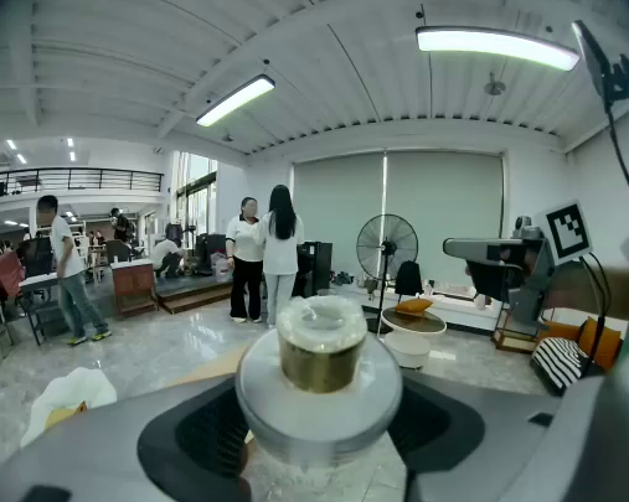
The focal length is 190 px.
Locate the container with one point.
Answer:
[320, 386]

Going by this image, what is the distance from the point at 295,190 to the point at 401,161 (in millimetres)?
2042

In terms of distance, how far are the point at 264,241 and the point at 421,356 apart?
76.12 inches

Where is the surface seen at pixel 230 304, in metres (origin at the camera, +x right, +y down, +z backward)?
(-1.471, 0.902, -2.992)

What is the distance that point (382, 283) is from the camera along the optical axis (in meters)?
2.285

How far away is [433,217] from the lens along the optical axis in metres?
2.584

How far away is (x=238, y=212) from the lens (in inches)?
171.47

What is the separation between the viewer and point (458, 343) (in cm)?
181.3

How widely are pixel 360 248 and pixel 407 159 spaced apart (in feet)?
5.597

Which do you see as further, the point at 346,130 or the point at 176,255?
the point at 176,255

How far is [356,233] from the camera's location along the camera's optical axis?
126.15 inches

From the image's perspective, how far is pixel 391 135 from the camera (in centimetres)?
258.3

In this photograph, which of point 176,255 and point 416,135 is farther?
point 176,255

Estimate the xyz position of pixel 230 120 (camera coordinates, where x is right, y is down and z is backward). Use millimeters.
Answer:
(-1349, -2157, -2646)

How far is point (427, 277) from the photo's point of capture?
8.692ft

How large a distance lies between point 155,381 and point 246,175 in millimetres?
4257

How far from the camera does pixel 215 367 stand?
801 millimetres

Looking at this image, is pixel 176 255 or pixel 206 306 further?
pixel 176 255
